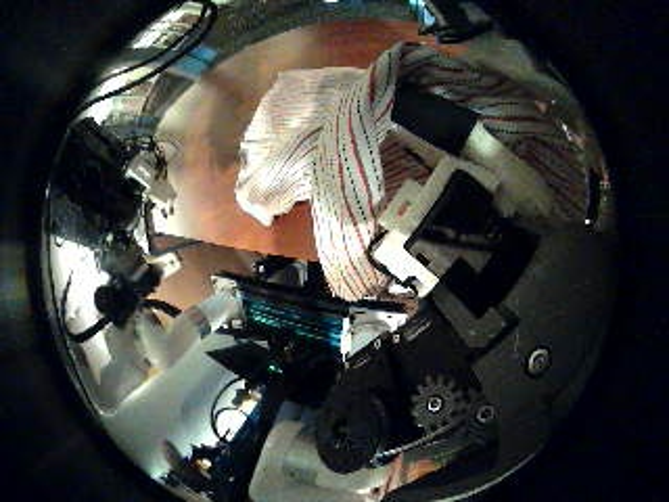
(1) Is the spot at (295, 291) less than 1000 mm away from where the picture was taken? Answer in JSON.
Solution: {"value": true}
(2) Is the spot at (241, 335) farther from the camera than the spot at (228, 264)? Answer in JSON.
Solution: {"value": false}
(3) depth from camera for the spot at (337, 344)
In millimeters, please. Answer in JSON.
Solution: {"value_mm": 382}
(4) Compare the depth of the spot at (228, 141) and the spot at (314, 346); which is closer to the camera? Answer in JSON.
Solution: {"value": "spot at (228, 141)"}
